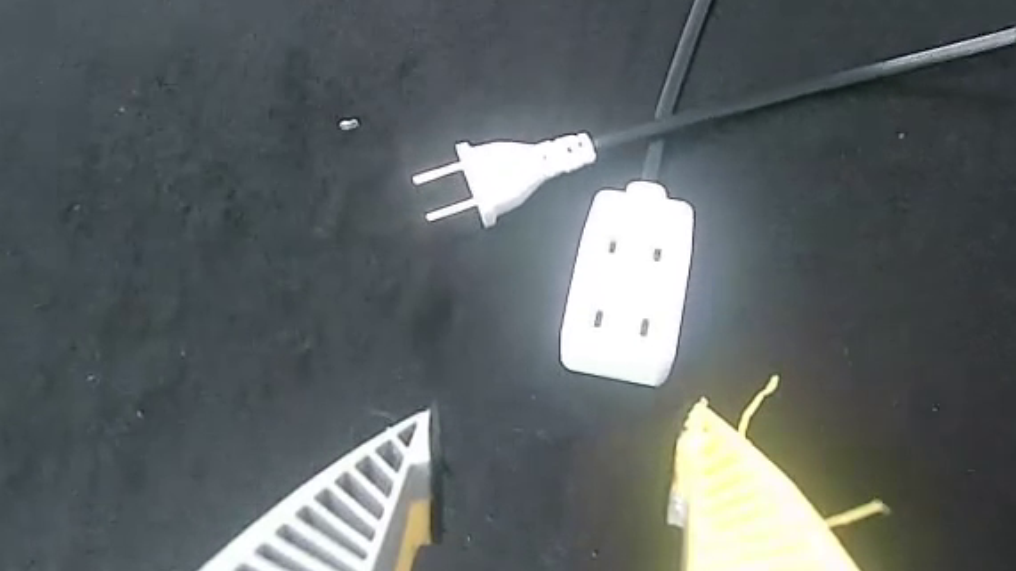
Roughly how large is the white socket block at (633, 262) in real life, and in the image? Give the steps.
True span ~ 5.6 cm
Endpoints: (612, 377), (649, 181)
Span in the image = sqrt((649 - 612)**2 + (377 - 181)**2) = 199 px
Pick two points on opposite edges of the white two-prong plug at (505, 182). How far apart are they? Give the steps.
True span ~ 2.0 cm
Endpoints: (502, 141), (507, 210)
Span in the image = sqrt((507 - 502)**2 + (210 - 141)**2) = 69 px
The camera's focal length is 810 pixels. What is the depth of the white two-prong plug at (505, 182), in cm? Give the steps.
Distance = focal length * true span / span in the image = 810 * 2.0 / 69 = 23.5 cm
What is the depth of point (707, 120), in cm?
24.6
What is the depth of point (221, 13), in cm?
27.2
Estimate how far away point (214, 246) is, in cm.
24.2
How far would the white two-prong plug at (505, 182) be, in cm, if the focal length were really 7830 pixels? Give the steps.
Distance = focal length * true span / span in the image = 7830 * 2.0 / 69 = 227.0 cm
